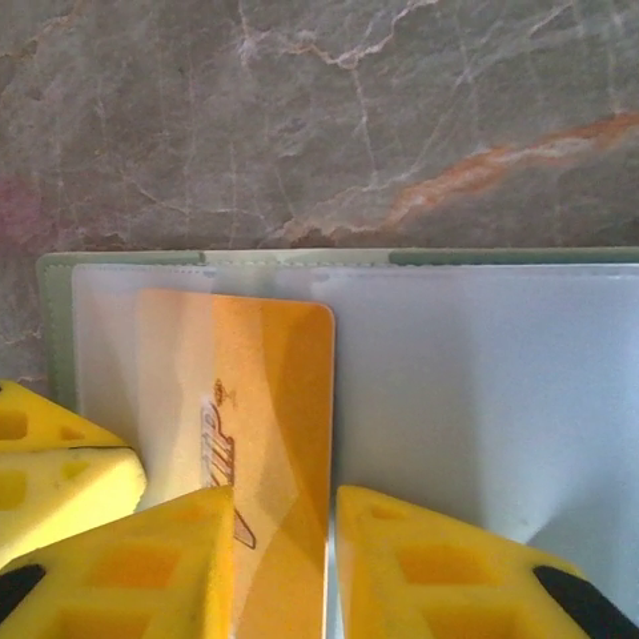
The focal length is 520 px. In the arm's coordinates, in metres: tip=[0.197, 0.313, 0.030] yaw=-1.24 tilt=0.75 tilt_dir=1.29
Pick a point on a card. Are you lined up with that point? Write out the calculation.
Card: pixel (256, 386)
Going straight down, the gripper lands at: (297, 505)
Gap right in the image: about -0.009 m
Gap up in the image: about 0.021 m
Image right, in the arm's axes = (cos(yaw), sin(yaw)) = (cos(-1.24), sin(-1.24)) = (0.325, -0.946)
Image up, in the arm's axes = (-sin(yaw), cos(yaw)) = (0.946, 0.325)
Move = gap right * image right + gap up * image up = -0.009 * (0.325, -0.946) + 0.021 * (0.946, 0.325) = (0.017, 0.015) m
Goal = tip + move = (0.197, 0.313) + (0.017, 0.015) = (0.214, 0.328) m
Length of the move = sqrt(0.017^2 + 0.015^2) = 0.023 m
Lined up (within 0.02 m)? 0.023 >= 0.02, so no
